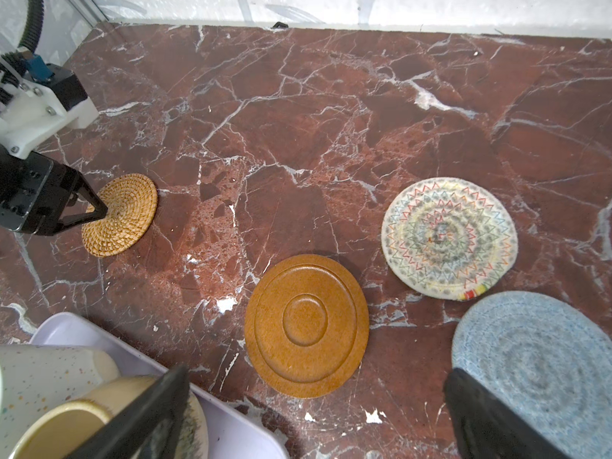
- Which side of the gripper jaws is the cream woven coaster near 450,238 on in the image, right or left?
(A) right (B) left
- A
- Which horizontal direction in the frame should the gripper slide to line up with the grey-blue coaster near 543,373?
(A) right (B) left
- A
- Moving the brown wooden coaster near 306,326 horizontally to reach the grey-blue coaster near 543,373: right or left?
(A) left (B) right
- B
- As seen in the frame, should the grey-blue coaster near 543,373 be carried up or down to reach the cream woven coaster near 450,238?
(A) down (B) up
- B
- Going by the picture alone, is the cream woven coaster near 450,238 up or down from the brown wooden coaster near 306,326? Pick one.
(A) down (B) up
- B
